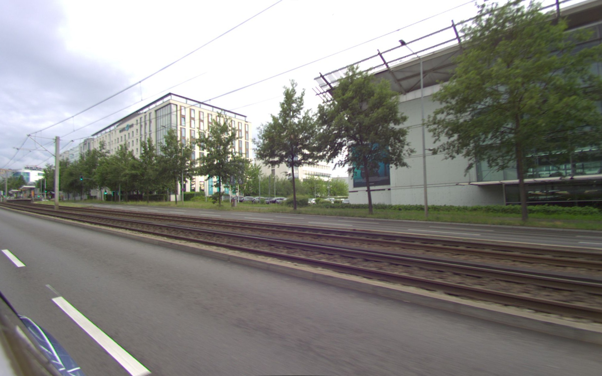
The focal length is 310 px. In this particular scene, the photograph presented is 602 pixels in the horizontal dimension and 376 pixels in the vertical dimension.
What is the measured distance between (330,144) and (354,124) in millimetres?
2416

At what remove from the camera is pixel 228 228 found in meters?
14.3

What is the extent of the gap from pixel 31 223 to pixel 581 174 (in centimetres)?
3967

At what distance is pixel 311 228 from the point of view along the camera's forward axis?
14206 mm

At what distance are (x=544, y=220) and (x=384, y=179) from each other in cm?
2384

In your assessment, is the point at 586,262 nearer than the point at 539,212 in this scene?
Yes

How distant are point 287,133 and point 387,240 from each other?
21392mm

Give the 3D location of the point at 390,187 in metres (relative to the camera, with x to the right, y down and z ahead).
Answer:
(12.39, 0.06, 41.25)

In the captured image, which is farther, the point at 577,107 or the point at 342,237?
the point at 577,107

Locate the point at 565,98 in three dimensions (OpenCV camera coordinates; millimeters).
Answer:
(11860, -3782, 13796)

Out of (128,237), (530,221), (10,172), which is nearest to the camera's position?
(128,237)

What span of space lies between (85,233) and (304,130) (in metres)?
19.0

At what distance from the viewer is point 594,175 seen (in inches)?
957

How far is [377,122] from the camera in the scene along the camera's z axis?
2212 centimetres

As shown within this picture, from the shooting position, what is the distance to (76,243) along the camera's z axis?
955 centimetres

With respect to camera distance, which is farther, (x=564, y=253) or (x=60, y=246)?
(x=60, y=246)

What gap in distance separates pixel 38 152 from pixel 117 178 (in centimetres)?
3695

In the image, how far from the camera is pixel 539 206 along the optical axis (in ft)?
77.2

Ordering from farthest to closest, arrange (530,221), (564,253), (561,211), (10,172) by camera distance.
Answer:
(10,172) → (561,211) → (530,221) → (564,253)

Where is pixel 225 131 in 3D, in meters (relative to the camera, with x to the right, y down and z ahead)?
(-9.05, -6.93, 40.23)

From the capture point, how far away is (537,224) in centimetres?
1682

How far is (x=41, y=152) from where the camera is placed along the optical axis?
31.6 meters

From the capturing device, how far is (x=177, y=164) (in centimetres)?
4926
